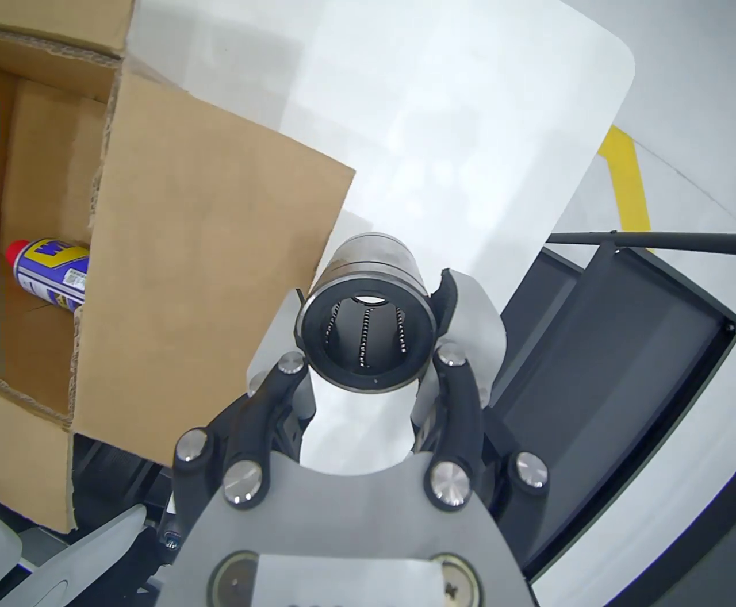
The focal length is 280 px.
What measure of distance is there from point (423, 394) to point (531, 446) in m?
0.661

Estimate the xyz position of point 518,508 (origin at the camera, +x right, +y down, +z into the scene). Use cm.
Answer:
(3.8, 5.1, 6.1)

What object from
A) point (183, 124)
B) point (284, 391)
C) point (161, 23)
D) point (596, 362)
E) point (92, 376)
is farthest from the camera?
point (596, 362)

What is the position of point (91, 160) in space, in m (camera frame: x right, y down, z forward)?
(-0.289, -0.147, 0.277)

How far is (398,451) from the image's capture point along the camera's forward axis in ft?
1.163

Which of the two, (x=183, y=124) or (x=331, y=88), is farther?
(x=331, y=88)

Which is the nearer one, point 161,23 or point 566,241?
point 161,23

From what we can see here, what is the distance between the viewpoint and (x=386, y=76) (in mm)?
245

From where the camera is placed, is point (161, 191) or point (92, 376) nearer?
point (161, 191)

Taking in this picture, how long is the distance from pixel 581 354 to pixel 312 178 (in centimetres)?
63.1

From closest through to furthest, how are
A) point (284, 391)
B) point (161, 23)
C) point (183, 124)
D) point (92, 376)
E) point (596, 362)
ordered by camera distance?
point (284, 391), point (183, 124), point (92, 376), point (161, 23), point (596, 362)

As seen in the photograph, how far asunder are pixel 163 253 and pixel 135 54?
0.278 metres

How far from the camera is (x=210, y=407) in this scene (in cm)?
16.7

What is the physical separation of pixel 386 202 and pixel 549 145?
0.558 feet

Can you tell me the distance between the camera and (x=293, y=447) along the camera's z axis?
0.087 metres

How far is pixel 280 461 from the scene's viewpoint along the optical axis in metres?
0.064

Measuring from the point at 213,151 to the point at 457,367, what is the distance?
5.53 inches

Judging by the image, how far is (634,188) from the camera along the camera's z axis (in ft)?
2.788

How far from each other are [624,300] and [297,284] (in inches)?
25.61

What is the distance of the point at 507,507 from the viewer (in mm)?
62

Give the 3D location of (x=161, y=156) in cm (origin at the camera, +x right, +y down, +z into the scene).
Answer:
(-9.4, -6.7, 12.7)

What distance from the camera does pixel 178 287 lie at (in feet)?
0.477

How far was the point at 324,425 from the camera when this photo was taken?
351 millimetres
